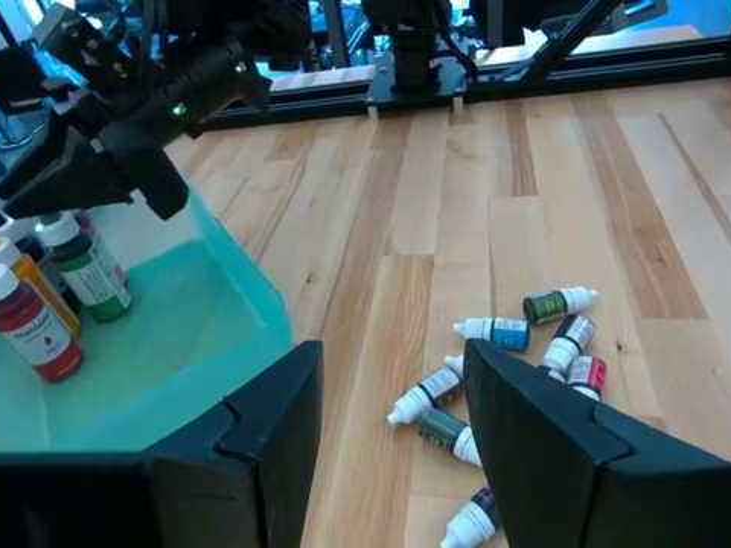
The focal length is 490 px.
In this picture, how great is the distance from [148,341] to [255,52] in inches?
9.59

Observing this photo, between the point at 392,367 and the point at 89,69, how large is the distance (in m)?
0.277

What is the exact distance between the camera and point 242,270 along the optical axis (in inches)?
14.62

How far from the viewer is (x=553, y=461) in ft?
0.224

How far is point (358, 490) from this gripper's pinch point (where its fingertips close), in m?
0.187

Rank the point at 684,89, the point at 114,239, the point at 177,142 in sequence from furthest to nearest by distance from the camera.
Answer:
1. the point at 177,142
2. the point at 684,89
3. the point at 114,239

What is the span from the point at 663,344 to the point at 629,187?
17.9 centimetres

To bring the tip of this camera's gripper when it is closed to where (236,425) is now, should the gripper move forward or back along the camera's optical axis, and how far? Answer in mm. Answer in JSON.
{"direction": "back", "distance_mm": 43}

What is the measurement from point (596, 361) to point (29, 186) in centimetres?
37.7

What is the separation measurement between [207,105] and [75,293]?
20.9 centimetres

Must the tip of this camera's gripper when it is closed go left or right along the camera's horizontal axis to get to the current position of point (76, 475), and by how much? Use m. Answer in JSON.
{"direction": "left", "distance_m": 0.027}

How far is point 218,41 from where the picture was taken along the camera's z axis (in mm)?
359

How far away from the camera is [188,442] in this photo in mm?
62

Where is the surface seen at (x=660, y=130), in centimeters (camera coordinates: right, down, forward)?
(29.2, -14.3, 49.5)

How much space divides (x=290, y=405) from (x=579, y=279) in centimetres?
33.2

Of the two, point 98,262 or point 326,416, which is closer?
point 326,416

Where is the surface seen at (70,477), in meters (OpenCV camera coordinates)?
(-0.021, 0.014, 0.034)

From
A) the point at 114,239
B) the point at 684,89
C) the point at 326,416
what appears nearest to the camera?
the point at 326,416

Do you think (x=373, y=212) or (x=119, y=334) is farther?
(x=373, y=212)

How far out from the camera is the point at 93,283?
15.32 inches

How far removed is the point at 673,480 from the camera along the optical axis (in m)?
0.047

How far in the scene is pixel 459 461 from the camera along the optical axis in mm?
271

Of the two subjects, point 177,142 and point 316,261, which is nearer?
point 316,261

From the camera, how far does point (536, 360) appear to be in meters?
0.312

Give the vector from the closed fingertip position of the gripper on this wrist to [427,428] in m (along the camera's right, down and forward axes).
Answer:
(0.027, 0.065, 0.163)

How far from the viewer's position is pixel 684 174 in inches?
17.10

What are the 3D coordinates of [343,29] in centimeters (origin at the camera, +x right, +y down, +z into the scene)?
(-8.1, -88.1, 177.8)
